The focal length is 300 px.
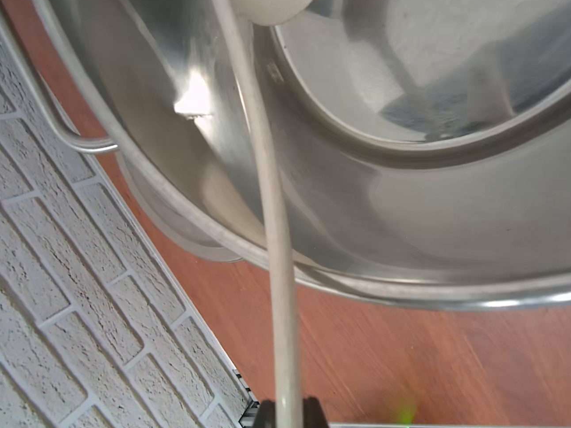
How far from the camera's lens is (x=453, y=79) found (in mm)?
199

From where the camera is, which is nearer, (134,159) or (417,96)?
(134,159)

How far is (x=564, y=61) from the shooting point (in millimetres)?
171

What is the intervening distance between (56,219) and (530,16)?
1.843 feet

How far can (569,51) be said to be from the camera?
0.169 metres

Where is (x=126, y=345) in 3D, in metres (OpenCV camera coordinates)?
(-0.241, 0.188, 0.443)

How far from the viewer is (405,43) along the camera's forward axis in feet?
0.676

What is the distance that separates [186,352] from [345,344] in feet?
0.988

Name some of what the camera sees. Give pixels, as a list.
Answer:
- spoon [276,241]

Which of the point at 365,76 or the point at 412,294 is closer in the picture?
the point at 412,294

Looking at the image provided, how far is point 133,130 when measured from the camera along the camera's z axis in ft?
0.434

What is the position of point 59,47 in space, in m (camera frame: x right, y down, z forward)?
(-0.090, -0.062, 0.126)

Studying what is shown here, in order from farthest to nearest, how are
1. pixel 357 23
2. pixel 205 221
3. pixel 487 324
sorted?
pixel 487 324, pixel 357 23, pixel 205 221

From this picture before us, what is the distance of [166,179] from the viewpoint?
127mm

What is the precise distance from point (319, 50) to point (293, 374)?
0.736 feet

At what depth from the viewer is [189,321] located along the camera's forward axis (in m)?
0.527

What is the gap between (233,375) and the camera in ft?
1.798

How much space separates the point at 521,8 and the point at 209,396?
1.925ft
